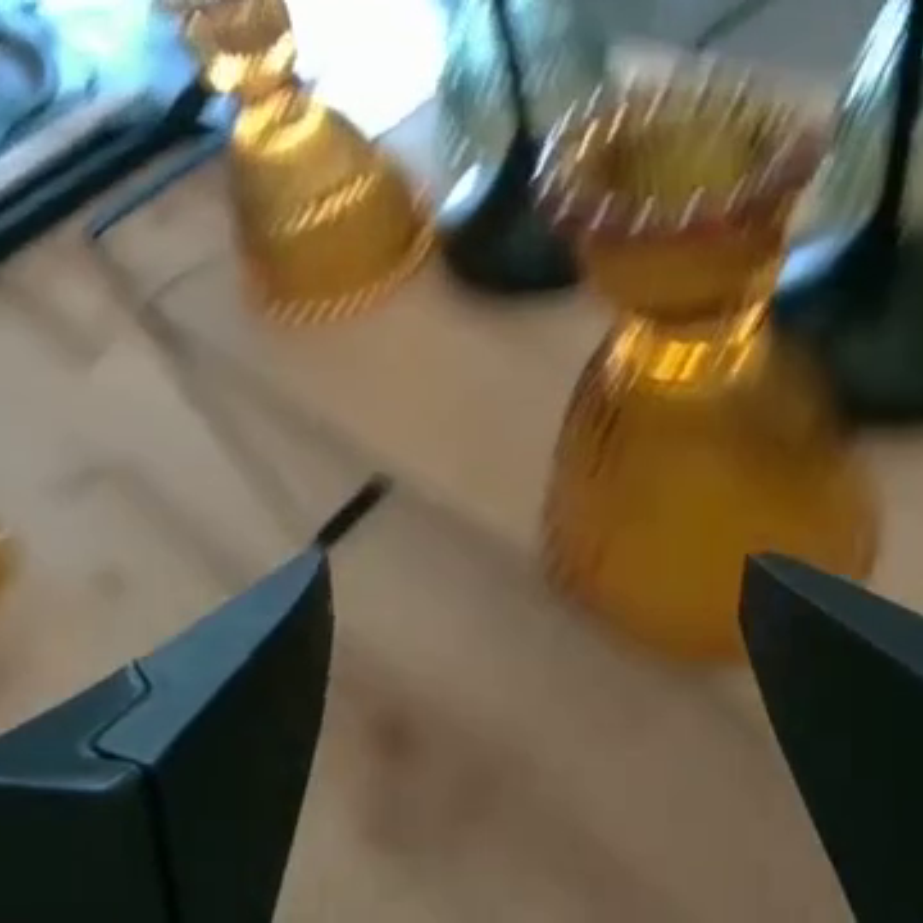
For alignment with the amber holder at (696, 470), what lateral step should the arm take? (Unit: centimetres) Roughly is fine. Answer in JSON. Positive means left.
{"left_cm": -3}
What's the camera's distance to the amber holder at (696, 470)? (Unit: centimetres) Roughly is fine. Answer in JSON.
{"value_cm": 14}
